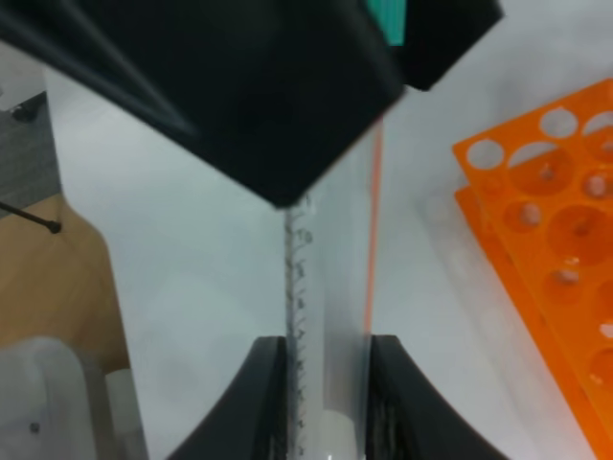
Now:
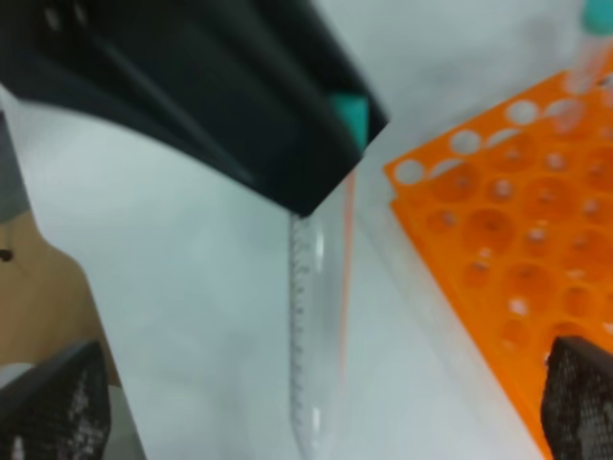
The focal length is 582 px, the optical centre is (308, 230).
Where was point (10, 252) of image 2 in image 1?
[58, 224]
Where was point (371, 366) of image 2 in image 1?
hidden
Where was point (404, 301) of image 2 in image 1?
[463, 311]
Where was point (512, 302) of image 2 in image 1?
[605, 327]
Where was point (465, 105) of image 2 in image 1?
[556, 86]
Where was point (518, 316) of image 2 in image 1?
out of view
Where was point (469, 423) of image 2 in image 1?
out of view
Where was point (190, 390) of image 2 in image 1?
[204, 388]
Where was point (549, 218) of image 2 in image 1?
out of view
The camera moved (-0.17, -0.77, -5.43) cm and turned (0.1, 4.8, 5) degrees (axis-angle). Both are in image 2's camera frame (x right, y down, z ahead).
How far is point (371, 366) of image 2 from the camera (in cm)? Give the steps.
Match in image 1: hidden, so can't triangulate
Depth ~ 36.1 cm
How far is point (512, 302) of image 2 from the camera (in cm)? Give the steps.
Match in image 1: (605, 327)
Lens distortion: small
Corrected for the turn = (605, 327) rotated by (-0.1, -4.8, -5) degrees = (553, 301)
Shift in x = 553 - 512 = 41 px
Pixels from centre = 553 - 308 = 245 px
Depth = (focal length * move right - pixels from centre * move ahead) / shift = (582 * (-0.17) - 245 * (-5.43)) / 41 = (-98.94 - (-1330.35)) / 41 = 1231.41 / 41 = 30.0 cm
